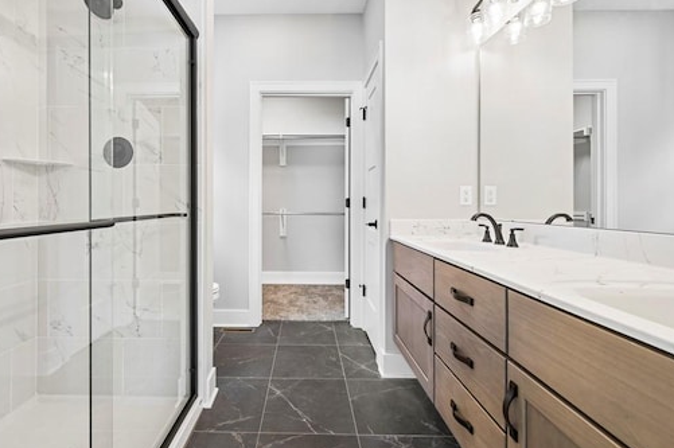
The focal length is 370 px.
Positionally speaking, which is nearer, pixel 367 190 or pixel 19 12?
pixel 19 12

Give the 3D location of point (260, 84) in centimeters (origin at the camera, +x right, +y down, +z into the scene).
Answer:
(-65, -117, 298)

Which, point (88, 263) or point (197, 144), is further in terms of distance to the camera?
point (197, 144)

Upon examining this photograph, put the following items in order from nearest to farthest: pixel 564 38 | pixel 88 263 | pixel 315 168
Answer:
pixel 88 263, pixel 564 38, pixel 315 168

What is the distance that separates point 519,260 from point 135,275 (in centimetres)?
145

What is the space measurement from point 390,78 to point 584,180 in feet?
3.91

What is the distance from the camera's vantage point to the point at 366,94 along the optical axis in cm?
294

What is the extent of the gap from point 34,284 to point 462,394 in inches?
67.8

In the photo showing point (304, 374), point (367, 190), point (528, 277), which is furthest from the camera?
point (367, 190)

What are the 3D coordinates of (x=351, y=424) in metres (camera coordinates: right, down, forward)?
(0.06, 0.94, 1.76)

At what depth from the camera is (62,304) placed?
1416 millimetres

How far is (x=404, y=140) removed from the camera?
2276 millimetres

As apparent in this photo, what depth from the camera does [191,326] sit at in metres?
1.75

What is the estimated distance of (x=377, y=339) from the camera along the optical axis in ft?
8.19

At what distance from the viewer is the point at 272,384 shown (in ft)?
6.86

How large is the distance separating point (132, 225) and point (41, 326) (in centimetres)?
67

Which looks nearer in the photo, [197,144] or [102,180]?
[102,180]

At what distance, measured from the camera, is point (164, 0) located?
4.58 ft

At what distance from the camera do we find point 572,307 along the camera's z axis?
770 millimetres

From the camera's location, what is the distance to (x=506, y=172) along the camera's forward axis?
2158mm

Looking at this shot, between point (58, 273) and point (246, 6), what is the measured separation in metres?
2.48

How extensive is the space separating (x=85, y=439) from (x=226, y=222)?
6.72 feet

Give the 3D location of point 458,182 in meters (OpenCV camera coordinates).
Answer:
(0.73, -0.26, 2.32)
